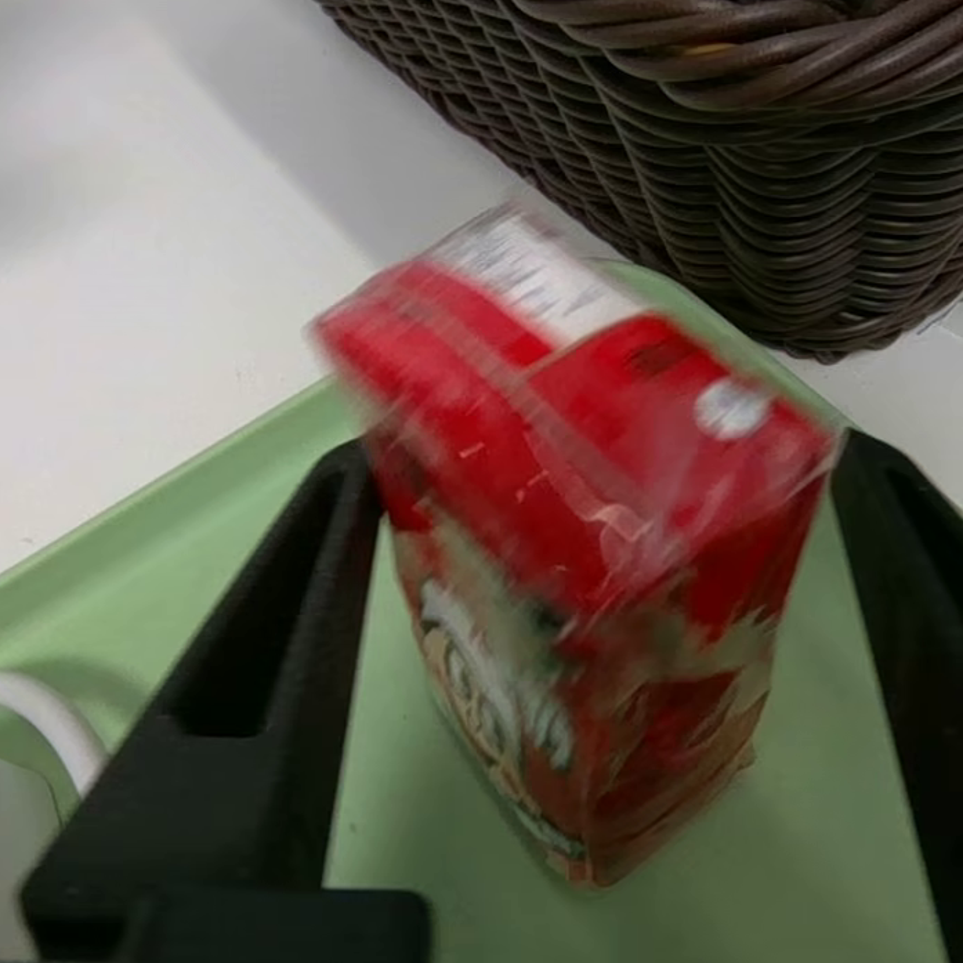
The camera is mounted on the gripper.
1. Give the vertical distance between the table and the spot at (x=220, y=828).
around 89 millimeters
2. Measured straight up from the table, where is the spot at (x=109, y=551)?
around 0 millimeters
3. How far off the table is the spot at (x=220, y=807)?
around 88 millimeters
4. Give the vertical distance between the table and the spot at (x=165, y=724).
around 85 millimeters
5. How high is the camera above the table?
around 156 millimeters
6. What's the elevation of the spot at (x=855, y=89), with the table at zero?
around 95 millimeters
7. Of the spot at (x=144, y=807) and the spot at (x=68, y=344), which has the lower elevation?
the spot at (x=68, y=344)
